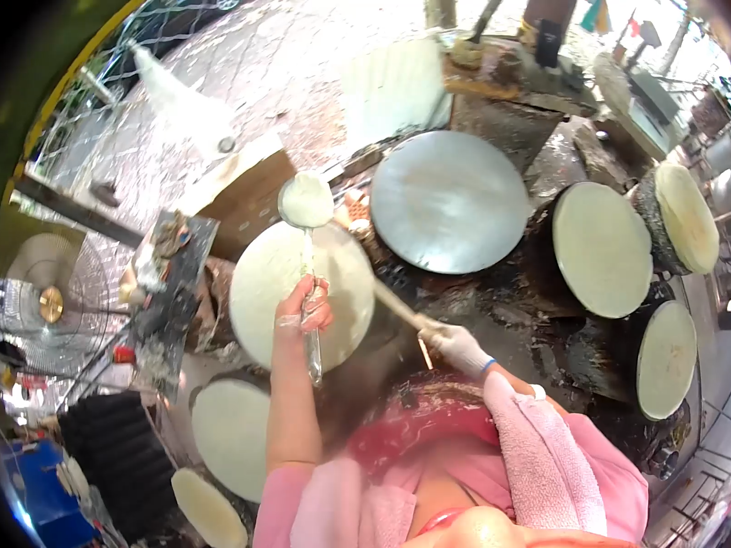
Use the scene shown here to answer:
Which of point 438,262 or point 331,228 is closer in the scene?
point 438,262

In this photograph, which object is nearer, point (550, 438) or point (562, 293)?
point (550, 438)

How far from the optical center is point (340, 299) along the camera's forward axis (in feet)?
2.072

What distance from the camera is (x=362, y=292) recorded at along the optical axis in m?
0.624

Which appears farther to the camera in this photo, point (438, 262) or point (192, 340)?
point (192, 340)

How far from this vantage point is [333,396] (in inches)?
46.78

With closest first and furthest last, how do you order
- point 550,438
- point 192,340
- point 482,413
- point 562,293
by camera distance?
point 550,438 → point 482,413 → point 562,293 → point 192,340

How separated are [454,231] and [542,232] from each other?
0.902 ft

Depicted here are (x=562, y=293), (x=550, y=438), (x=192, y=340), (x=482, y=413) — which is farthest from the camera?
(x=192, y=340)

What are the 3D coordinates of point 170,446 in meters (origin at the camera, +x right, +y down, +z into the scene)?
(-1.574, 1.302, 1.496)

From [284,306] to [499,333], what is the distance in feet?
4.010

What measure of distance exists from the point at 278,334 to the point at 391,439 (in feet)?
0.661

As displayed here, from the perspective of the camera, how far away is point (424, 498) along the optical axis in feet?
0.614

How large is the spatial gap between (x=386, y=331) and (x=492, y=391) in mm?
960

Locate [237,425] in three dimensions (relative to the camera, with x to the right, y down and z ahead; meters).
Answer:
(-0.325, 0.367, 0.570)

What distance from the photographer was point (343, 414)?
122.8cm

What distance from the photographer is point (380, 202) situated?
2.235ft

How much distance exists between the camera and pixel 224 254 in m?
1.616

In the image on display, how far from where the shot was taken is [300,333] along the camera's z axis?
353 mm

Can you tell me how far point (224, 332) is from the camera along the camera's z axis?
850 mm

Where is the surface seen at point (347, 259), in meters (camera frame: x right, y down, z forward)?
(-0.040, -0.032, 0.633)

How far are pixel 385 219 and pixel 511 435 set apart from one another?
547 mm

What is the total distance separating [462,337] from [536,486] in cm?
35.3
